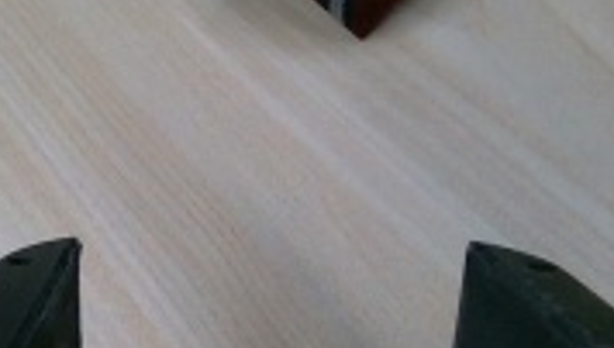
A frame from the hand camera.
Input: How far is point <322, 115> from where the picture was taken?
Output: Close to 7.1 inches.
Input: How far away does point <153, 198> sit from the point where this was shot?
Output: I'd estimate 6.9 inches.
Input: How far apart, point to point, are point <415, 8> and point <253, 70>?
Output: Best guess: 1.6 inches.
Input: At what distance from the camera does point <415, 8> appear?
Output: Roughly 7.5 inches from the viewpoint.
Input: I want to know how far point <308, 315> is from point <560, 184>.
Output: That's roughly 2.4 inches.
